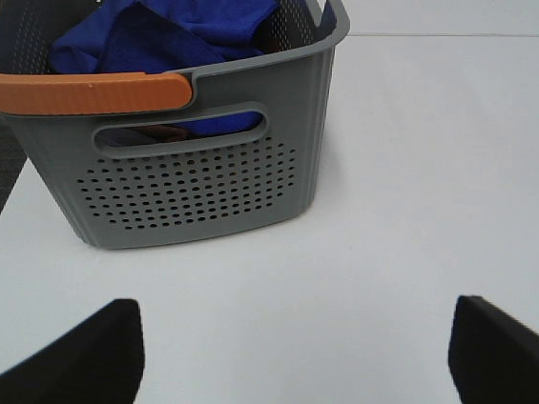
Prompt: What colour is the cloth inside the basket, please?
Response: Royal blue.

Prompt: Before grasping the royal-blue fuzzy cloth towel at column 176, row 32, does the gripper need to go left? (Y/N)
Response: Y

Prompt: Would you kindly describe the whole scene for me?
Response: A plastic basket with small holes in its side stands on a plain, pale surface, with some cloth inside it. Most of the surface in front of it and to its right is empty. Two dark gripper fingers reach in from the bottom corners of the view.

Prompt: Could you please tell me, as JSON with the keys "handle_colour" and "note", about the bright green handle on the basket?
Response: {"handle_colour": "orange", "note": "The handle on the basket is orange, not bright green."}

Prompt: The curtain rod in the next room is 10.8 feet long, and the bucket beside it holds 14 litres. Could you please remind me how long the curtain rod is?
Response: The curtain rod is 10.8 feet long.

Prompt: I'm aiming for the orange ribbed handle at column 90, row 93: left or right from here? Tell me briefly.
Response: Left, judging by the image.

